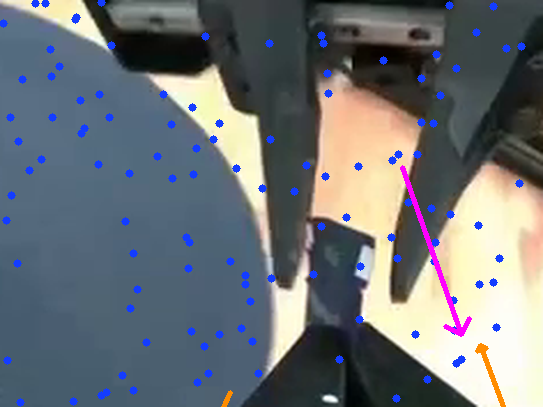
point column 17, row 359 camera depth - 38.5 centimetres.
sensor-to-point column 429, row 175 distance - 18.4 centimetres.
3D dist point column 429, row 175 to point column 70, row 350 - 27.8 centimetres.
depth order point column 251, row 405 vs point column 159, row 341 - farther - Point column 159, row 341.
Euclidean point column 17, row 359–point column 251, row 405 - 34.1 centimetres.
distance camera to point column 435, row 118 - 18.9 centimetres.
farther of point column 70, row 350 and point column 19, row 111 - Point column 19, row 111.
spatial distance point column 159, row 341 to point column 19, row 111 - 17.2 centimetres.
